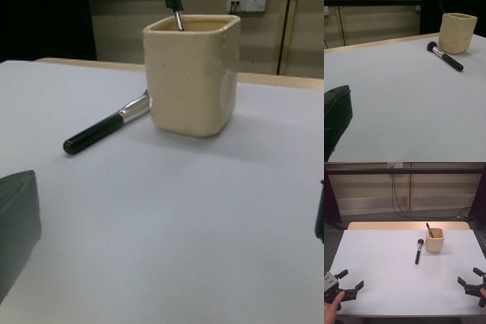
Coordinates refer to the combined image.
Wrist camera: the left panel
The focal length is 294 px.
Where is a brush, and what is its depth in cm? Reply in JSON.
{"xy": [107, 126], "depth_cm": 33.7}
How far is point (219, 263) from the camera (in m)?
0.190
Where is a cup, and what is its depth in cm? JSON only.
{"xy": [193, 73], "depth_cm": 27.1}
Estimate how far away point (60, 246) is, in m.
0.215
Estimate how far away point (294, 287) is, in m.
0.172
